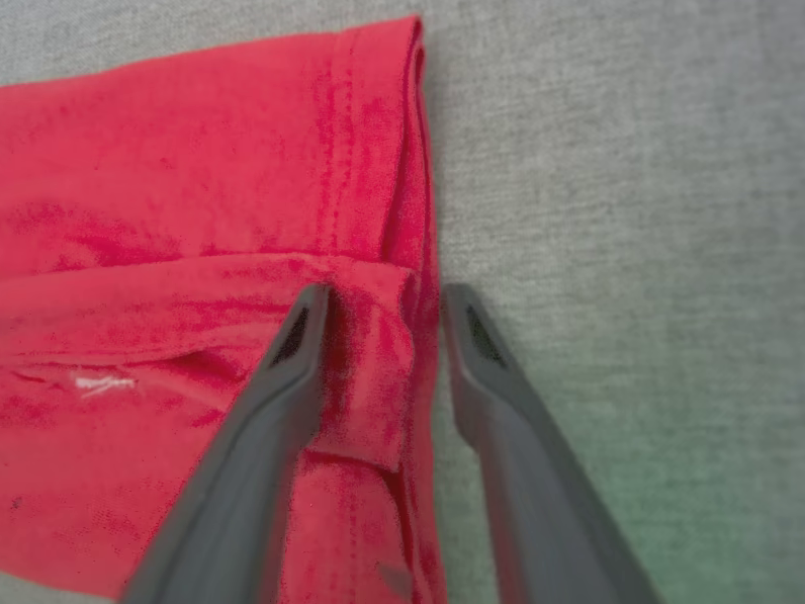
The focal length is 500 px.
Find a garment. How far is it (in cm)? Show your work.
Location: (33, 253)
Edge pixels: (79, 77), (91, 591)
Apparent size = √((91 − 79)² + (591 − 77)²) = 514 px
Physical size ≈ 14.4 cm
Distance from the camera = focal length × physical size ÷ apparent size = 500 × 14.4 ÷ 514 = 14.0 cm
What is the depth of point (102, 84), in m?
0.137
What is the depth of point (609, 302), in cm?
9.5
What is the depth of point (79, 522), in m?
0.134
